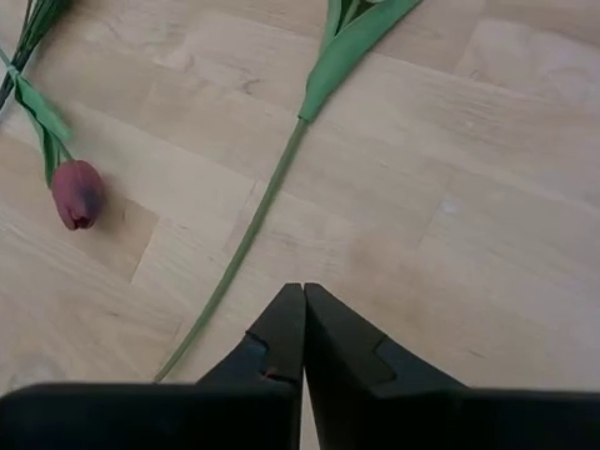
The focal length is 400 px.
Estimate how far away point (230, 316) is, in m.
0.234
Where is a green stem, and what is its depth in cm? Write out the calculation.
Pixel: (285, 161)
Edges: (169, 371), (308, 124)
Size in the image = √((308 - 169)² + (371 - 124)²) = 283 px
Actual size ≈ 16.9 cm
Distance = focal length × actual size / size in the image = 400 × 16.9 / 283 = 23.9 cm
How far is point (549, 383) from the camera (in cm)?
17.8
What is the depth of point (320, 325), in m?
0.081
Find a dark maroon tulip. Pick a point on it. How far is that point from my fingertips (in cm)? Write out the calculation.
Where the fingertips would meet: at (305, 296), depth ≈ 10.9 cm
Dark maroon tulip: at (78, 185), depth ≈ 25.5 cm
Forward = object depth - fingertip depth = 25.5 - 10.9 = 14.6 cm
Right of the fingertips ≈ -13.0 cm
Down from the fingertips ≈ -4.5 cm
Distance = √(forward² + right² + down²) = √(14.6² + (-13.0)² + (-4.5)²) = 20.1 cm
